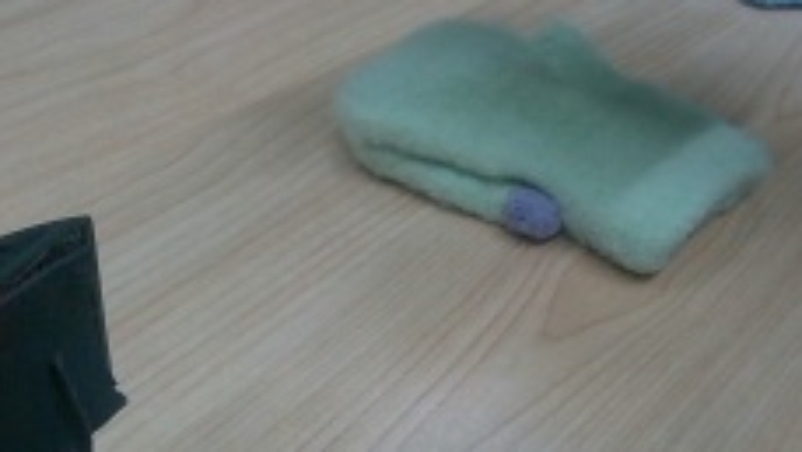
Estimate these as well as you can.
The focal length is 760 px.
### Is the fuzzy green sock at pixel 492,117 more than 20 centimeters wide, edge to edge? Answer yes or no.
no

